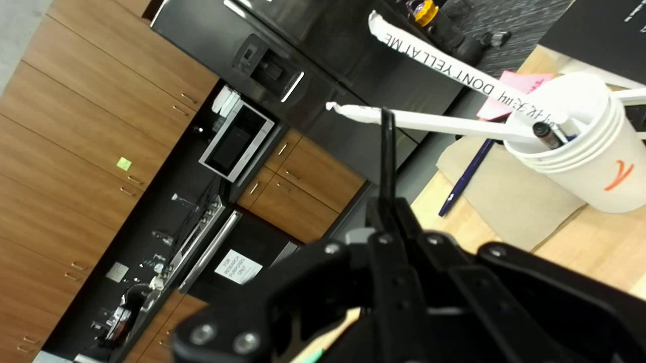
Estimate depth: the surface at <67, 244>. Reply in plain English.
The distance from the camera to the surface at <67, 244> is 2.73 metres.
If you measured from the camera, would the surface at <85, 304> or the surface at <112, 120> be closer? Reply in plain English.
Of the surface at <85, 304> and the surface at <112, 120>, nearest the camera position is the surface at <112, 120>.
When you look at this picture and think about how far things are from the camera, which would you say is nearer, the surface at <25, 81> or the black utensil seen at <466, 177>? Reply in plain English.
Of the surface at <25, 81> and the black utensil seen at <466, 177>, the shallower in depth is the black utensil seen at <466, 177>.
